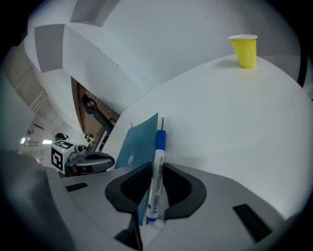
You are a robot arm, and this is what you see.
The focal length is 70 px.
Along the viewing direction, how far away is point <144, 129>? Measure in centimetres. 18 centimetres
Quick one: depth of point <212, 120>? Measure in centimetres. 10 centimetres
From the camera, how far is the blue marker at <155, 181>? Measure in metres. 0.10 metres
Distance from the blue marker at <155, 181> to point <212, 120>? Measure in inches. 5 inches
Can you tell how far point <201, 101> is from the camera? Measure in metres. 0.13 metres
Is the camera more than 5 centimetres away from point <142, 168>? yes
